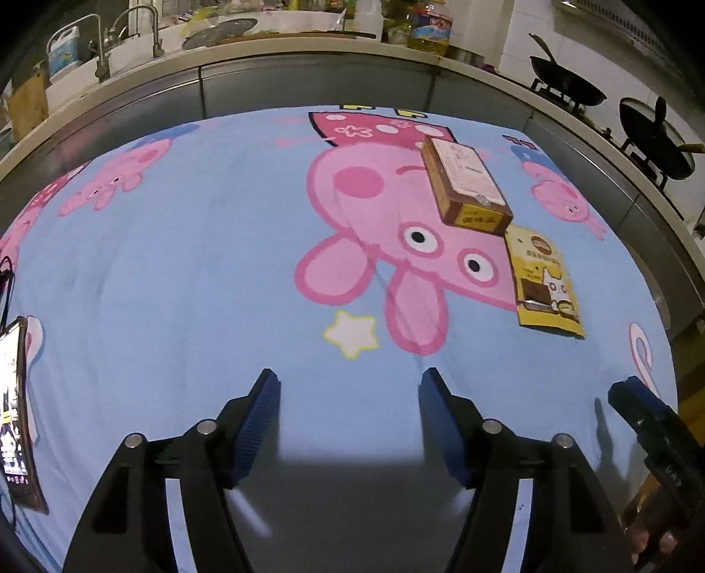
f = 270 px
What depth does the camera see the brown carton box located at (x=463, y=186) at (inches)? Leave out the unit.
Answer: 7.6
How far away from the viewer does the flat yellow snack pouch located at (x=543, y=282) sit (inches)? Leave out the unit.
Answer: 6.8
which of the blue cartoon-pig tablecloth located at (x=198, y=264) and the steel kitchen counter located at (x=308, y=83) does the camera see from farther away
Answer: steel kitchen counter
